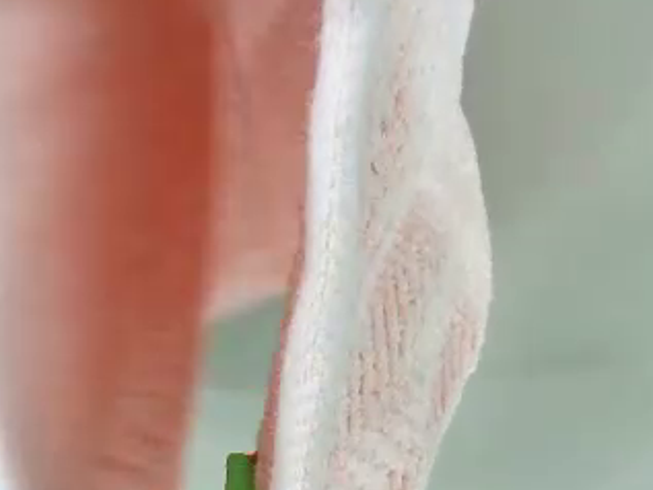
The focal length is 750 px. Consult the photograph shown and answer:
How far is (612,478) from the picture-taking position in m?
0.516

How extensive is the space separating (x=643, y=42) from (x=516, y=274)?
7.09 inches

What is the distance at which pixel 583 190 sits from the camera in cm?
47.7

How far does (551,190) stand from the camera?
19.04 inches

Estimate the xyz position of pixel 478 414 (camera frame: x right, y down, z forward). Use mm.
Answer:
(113, 124, 533)

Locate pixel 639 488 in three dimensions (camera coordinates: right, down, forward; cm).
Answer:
(24.0, 18.0, 51.2)

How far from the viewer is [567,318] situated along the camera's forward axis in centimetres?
50.0

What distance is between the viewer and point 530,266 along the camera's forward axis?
1.637ft

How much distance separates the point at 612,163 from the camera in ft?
1.538

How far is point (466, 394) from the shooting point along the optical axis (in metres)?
0.531

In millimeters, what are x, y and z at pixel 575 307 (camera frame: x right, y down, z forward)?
(173, 42, 497)

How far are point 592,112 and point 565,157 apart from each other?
0.115 feet

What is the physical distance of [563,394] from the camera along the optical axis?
512mm

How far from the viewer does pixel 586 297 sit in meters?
0.493

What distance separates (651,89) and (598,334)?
0.171 meters
